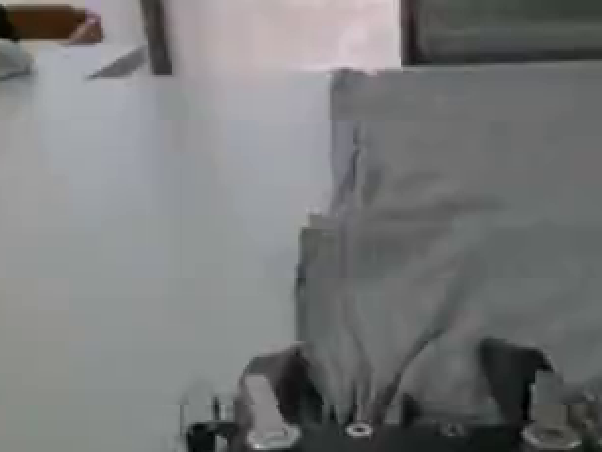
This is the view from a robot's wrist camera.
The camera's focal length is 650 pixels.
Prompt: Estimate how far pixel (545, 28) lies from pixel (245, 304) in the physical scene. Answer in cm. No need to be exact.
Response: 102 centimeters.

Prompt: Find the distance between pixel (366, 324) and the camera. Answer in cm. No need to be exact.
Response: 24 centimeters.

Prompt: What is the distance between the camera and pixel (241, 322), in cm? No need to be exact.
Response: 26 centimeters.

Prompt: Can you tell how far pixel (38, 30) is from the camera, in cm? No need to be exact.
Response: 177 centimeters.

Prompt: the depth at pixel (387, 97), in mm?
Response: 535 millimeters.

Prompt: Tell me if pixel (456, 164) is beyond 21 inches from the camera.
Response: No.

